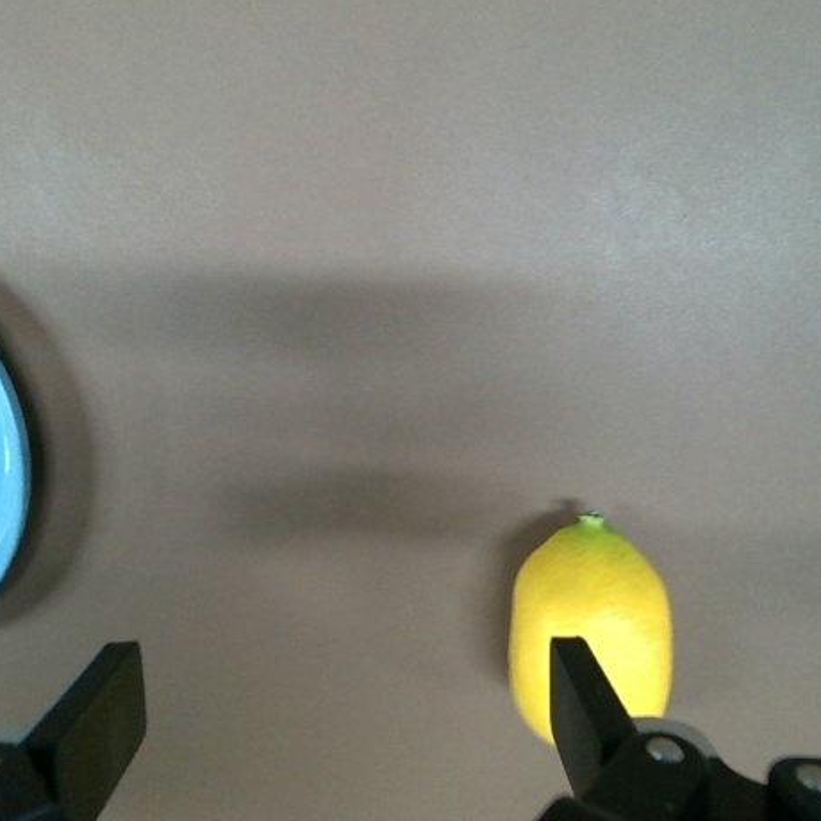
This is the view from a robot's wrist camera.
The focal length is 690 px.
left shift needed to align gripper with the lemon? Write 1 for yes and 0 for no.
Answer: 0
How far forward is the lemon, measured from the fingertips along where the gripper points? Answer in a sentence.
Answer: The forward distance from the fingertips along the approach axis to the lemon is 3.1 inches.
